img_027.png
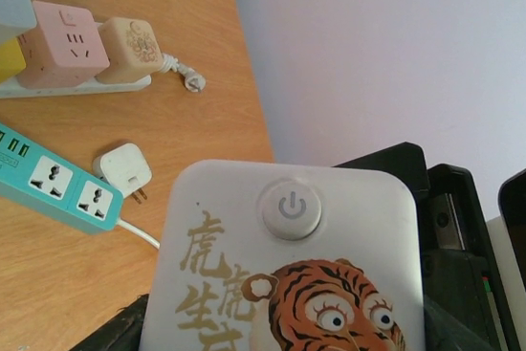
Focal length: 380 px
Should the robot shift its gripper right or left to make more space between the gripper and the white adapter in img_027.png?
Right
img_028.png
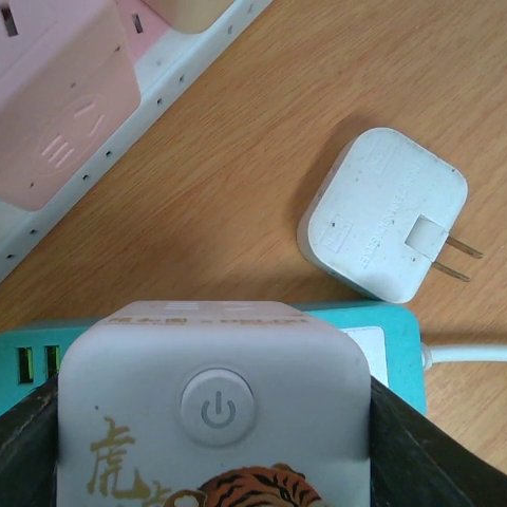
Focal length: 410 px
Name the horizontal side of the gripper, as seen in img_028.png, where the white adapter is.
Right
